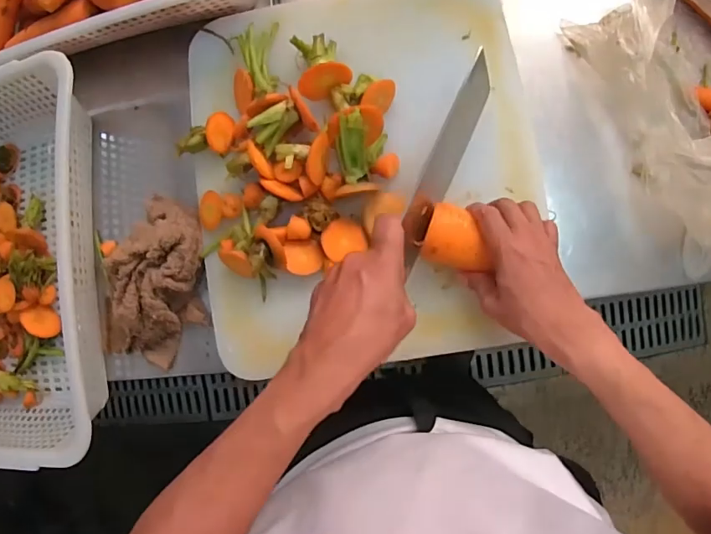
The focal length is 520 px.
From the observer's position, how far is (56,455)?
1.411 feet

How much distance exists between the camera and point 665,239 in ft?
1.642

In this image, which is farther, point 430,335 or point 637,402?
point 430,335

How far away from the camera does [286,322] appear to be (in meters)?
0.502

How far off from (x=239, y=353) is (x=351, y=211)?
17.9cm

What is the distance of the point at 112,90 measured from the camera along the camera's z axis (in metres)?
0.552

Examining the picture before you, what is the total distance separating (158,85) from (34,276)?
0.262 meters

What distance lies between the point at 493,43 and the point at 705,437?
0.424 metres

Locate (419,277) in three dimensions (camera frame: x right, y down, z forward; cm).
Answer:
(6.1, 1.0, 48.7)

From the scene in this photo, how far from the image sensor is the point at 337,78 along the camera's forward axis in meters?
0.477

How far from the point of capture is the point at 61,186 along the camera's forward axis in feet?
1.452

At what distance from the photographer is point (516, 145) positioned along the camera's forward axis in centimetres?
49.1

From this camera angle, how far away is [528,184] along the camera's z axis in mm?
489

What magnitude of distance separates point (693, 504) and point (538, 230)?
0.263 m

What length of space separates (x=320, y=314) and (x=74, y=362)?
0.255 m

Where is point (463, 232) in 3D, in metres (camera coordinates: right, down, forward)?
(0.093, -0.030, 0.437)

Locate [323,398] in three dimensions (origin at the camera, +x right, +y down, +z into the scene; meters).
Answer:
(-0.023, 0.090, 0.348)

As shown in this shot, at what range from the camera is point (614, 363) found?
351mm

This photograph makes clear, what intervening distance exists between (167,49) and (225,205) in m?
0.219
